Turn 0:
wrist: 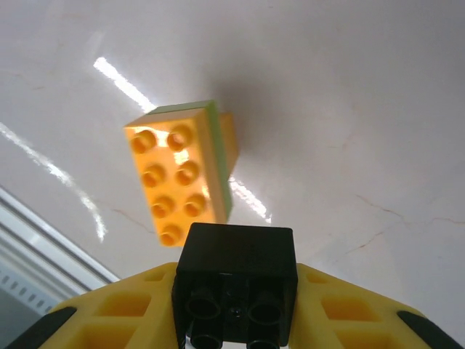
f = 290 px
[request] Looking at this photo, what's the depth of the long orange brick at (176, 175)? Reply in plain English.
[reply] I'd say 4.8 inches.
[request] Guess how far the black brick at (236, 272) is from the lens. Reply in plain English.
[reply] Somewhere near 3.0 inches.
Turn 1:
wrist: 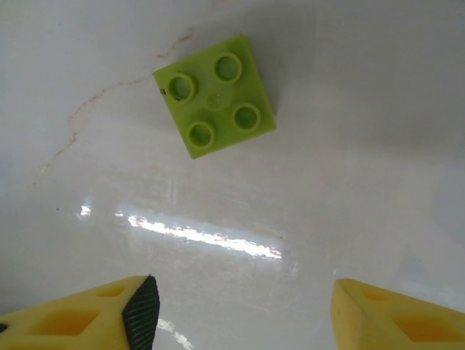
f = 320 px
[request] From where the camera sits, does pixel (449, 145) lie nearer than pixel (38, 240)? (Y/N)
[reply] Y.
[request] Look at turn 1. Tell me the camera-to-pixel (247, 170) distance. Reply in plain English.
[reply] Roughly 5.2 inches from the viewpoint.
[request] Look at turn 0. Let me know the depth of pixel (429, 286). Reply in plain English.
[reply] 8.6 inches.
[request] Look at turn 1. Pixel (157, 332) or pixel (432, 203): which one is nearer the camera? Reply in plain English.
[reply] It looks like pixel (432, 203) is nearer.
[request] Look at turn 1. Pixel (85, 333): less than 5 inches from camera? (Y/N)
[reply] Y.
